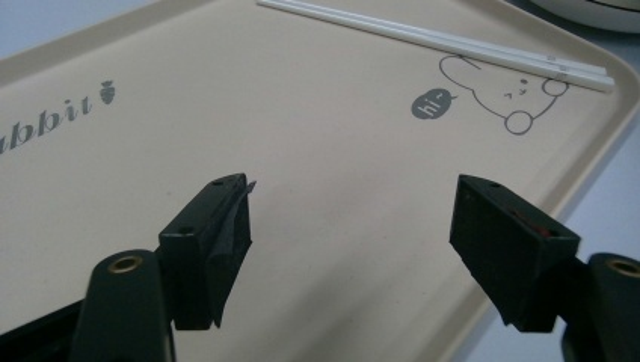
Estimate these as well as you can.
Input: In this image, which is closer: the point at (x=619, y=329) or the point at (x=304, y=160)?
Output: the point at (x=619, y=329)
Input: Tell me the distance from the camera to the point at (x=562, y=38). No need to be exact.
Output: about 22 centimetres
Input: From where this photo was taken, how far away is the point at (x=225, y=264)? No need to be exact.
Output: about 8 centimetres
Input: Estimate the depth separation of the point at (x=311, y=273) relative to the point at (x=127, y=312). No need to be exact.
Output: about 9 centimetres
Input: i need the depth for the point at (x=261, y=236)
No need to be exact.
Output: about 15 centimetres
